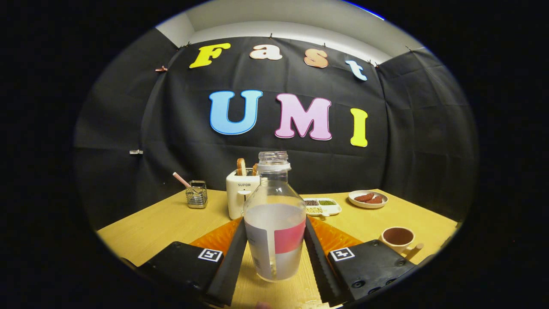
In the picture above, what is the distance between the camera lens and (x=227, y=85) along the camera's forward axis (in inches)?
26.31

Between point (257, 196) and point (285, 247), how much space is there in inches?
2.46

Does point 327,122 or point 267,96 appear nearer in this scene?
point 267,96

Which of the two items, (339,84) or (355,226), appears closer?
(355,226)

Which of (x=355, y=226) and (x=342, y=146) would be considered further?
(x=342, y=146)

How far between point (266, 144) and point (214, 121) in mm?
317

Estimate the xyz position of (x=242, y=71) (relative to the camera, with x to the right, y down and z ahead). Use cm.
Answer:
(-22.0, -62.2, 67.8)

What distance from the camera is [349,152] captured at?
0.83m

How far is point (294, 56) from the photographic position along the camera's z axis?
0.74 m

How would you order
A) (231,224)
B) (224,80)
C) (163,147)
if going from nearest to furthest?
(231,224)
(163,147)
(224,80)

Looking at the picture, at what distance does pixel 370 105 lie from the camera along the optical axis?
34.48 inches

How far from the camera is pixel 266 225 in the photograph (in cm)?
10.6

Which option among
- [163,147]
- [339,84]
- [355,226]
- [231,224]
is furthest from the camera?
[339,84]

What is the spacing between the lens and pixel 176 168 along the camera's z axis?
24.97 inches

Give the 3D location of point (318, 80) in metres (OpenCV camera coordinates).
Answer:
(0.268, -0.609, 0.777)

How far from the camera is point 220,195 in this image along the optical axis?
1.973ft

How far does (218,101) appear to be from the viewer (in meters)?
0.66

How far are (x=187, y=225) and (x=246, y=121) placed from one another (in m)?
0.61

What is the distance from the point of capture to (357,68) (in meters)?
0.86

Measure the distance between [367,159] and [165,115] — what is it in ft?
4.54

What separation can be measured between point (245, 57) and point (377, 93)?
3.736ft

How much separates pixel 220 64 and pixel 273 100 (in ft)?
1.60

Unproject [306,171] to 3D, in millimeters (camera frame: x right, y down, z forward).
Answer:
(157, 76, 775)
